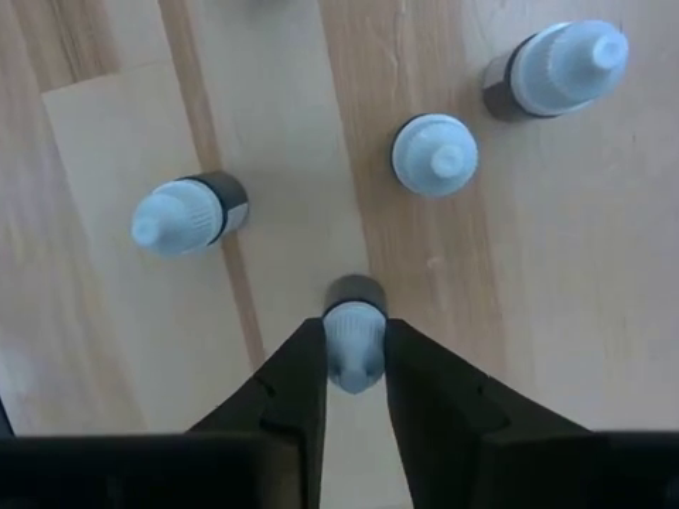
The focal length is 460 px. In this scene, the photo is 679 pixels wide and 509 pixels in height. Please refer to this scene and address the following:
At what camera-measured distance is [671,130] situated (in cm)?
12.6

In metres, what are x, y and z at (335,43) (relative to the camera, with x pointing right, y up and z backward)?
(-0.001, 0.058, -0.126)

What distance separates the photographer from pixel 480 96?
12.7 cm

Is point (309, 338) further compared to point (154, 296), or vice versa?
point (154, 296)

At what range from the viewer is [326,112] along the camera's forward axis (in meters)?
0.130

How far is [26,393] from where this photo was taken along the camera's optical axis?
0.521 feet

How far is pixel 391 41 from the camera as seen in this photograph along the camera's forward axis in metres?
0.125

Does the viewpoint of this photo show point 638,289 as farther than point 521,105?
Yes

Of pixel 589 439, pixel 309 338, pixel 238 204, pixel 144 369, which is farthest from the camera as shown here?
pixel 144 369

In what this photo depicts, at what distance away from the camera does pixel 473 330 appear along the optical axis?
14.2cm

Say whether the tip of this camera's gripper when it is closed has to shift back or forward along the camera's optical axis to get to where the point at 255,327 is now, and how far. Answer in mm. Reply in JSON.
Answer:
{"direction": "forward", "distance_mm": 37}

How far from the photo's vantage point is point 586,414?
0.481 ft

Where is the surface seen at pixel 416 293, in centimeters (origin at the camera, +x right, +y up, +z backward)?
(2.3, -1.2, -14.1)

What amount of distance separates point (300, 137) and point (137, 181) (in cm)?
5.3

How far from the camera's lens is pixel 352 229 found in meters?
0.138

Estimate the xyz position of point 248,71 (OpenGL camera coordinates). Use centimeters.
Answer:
(-2.6, 5.2, -12.9)

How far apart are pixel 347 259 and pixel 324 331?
0.141ft

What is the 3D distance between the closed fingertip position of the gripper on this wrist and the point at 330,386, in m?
0.048

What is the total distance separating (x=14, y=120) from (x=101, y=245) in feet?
0.152

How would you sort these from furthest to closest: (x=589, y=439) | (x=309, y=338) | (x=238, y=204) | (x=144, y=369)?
(x=144, y=369) → (x=238, y=204) → (x=309, y=338) → (x=589, y=439)

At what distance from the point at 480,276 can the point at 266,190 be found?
68mm

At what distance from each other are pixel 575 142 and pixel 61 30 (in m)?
0.149

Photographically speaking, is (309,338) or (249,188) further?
(249,188)

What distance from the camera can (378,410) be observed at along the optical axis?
151 millimetres

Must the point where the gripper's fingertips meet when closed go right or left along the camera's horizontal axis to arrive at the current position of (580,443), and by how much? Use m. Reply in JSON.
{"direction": "right", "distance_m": 0.018}

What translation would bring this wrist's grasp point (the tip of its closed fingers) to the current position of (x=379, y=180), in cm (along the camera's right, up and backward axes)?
(0.8, 4.0, -2.4)

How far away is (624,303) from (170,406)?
14.8 cm
